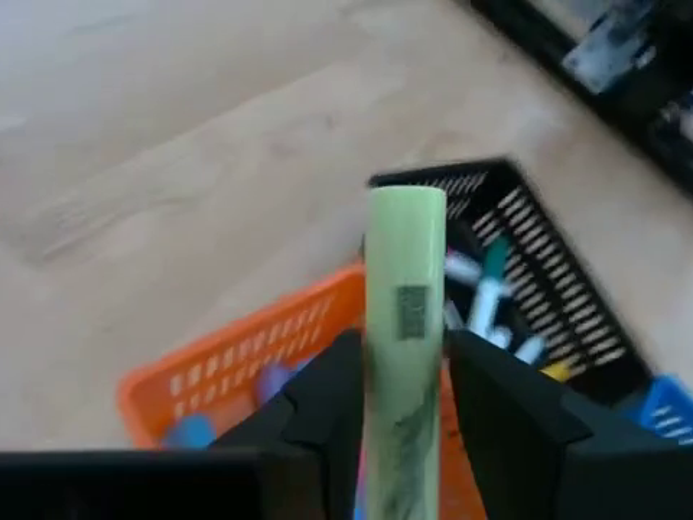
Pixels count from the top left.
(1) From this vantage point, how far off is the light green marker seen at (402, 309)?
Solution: 95 mm
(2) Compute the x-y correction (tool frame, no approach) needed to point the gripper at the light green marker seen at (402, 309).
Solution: Left by 1 mm and up by 14 mm
